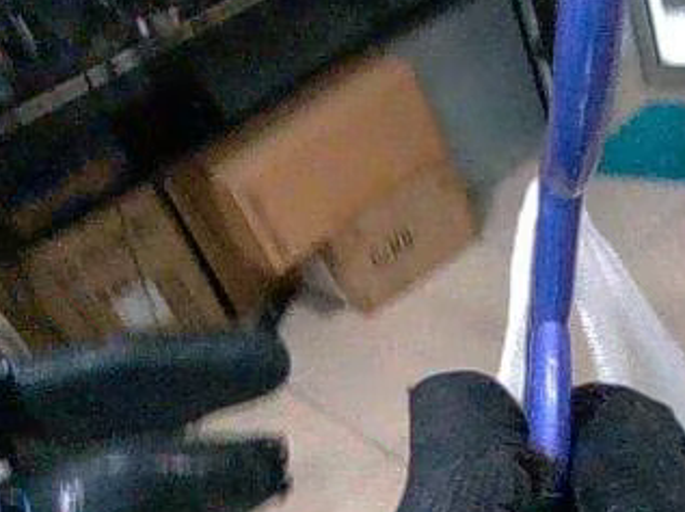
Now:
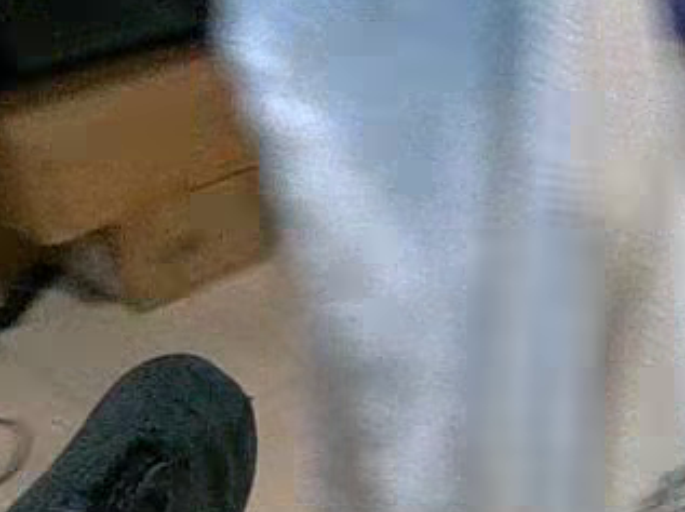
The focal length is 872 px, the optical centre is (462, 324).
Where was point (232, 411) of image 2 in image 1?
on the gripper
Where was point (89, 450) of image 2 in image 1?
on the gripper
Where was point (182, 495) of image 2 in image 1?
on the gripper
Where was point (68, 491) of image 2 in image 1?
on the gripper
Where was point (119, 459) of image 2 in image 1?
on the gripper
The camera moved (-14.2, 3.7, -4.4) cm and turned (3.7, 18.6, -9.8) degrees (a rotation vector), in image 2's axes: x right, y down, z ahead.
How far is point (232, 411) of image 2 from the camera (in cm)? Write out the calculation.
In image 1: it moves with the camera, so can't triangulate
Estimated depth ~ 9.3 cm
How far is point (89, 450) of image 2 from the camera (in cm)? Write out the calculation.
In image 1: it moves with the camera, so can't triangulate
Estimated depth ~ 7.7 cm
